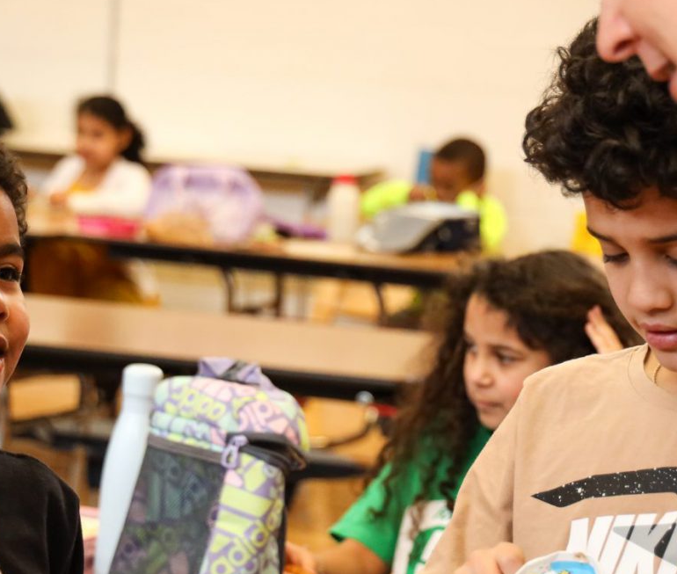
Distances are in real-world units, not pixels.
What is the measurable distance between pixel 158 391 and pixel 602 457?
85cm

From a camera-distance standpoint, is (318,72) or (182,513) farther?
(318,72)

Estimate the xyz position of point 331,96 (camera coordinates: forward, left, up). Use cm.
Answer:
(999, 4, 115)

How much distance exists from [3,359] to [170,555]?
46cm

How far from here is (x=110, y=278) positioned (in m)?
6.45

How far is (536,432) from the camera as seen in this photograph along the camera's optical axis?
1.68m

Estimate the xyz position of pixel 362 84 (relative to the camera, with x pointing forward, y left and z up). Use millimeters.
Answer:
(9923, -146, 1216)

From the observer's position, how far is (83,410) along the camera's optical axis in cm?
544

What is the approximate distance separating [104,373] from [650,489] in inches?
110

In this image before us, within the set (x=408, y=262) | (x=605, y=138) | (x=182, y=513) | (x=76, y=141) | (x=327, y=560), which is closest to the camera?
(x=605, y=138)

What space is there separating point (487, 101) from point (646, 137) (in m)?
8.24

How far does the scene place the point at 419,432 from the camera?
2.68m

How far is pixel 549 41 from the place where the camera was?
9617 millimetres

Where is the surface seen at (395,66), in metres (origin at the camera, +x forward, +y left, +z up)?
(9.85, -0.34, 1.32)

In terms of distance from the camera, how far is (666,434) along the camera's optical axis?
161 centimetres

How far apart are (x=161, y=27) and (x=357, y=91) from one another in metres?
1.31

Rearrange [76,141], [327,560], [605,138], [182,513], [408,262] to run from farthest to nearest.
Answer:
[76,141]
[408,262]
[327,560]
[182,513]
[605,138]

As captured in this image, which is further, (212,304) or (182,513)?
(212,304)

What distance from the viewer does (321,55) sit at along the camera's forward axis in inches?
393

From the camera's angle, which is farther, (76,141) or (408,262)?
(76,141)

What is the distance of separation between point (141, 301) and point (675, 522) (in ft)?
17.1

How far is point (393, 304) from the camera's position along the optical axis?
9.16m

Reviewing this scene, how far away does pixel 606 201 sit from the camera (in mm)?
1579
